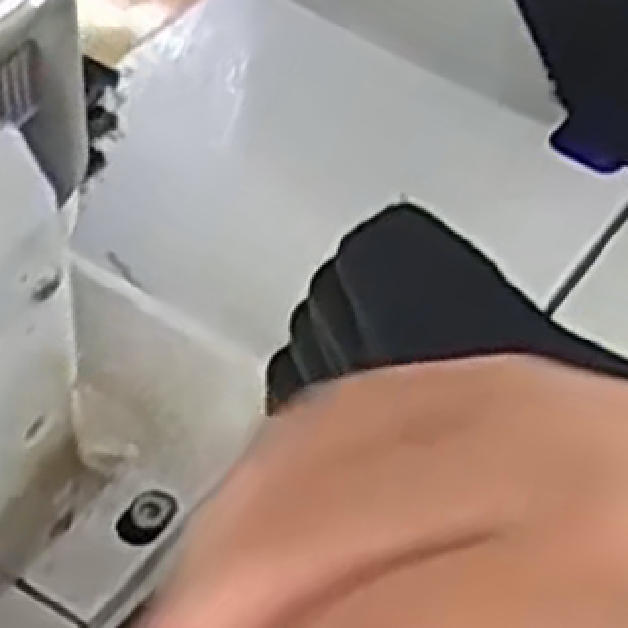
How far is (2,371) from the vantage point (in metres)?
0.318

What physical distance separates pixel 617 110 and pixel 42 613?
0.912ft

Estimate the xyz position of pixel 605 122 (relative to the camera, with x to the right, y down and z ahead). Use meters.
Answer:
(0.107, -0.070, 0.530)

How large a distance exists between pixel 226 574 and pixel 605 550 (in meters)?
0.058

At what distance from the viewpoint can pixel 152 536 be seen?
1.276 ft

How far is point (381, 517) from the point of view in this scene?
223 mm

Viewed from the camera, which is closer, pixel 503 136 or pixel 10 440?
pixel 10 440

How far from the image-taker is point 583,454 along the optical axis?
0.227m

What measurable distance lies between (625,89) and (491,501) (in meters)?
0.336

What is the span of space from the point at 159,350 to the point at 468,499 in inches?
8.76

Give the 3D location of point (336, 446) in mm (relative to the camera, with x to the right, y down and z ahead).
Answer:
(4, 21, 230)

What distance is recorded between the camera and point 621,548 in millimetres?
213

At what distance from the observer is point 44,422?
345mm

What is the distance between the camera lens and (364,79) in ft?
1.781

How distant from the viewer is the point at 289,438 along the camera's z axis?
0.238 metres

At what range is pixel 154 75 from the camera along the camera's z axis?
53.7cm

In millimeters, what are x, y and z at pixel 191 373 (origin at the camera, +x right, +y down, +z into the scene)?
(-35, 17, 429)

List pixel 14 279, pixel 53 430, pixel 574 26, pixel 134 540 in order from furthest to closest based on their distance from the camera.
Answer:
pixel 574 26 > pixel 134 540 > pixel 53 430 > pixel 14 279

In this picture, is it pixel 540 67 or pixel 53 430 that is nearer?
pixel 53 430

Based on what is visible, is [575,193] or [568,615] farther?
[575,193]

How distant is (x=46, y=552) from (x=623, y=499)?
0.201m

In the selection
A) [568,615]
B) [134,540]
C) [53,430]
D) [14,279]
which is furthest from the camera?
[134,540]

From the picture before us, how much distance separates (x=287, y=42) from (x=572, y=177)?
11.9cm
